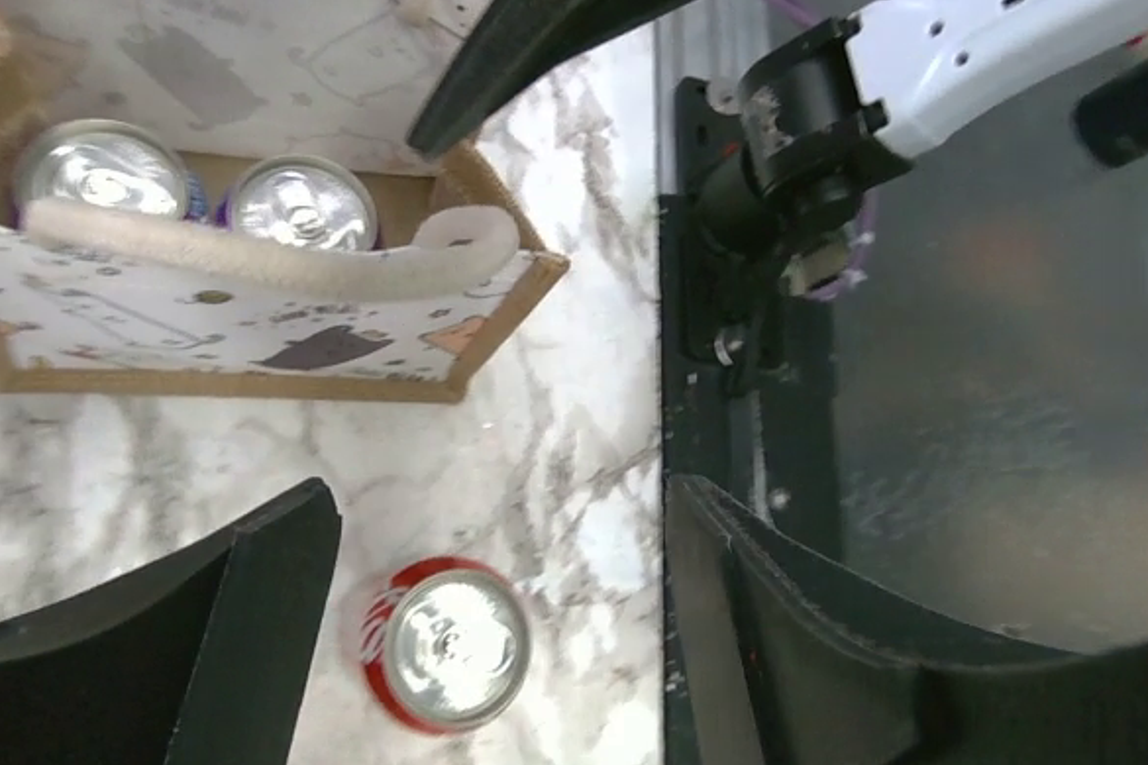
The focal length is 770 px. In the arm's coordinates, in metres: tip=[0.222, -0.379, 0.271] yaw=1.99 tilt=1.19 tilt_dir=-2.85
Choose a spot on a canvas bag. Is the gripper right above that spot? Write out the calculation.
Canvas bag: at (252, 40)
Spot straight below the gripper: (361, 580)
Offset right in the picture ≈ -0.069 m
Offset up in the picture ≈ 0.220 m
Picture right, in the arm's axes = (cos(yaw), sin(yaw)) = (cos(1.99), sin(1.99)) = (-0.407, 0.913)
Picture up, in the arm's axes = (-sin(yaw), cos(yaw)) = (-0.913, -0.407)
Move = offset right * picture right + offset up * picture up = -0.069 * (-0.407, 0.913) + 0.220 * (-0.913, -0.407) = (-0.173, -0.153) m
New position = tip + move = (0.222, -0.379) + (-0.173, -0.153) = (0.049, -0.532) m
Distance to move = sqrt((-0.173)^2 + (-0.153)^2) = 0.231 m
Lined up (within 0.02 m)? 0.231 >= 0.02, so no
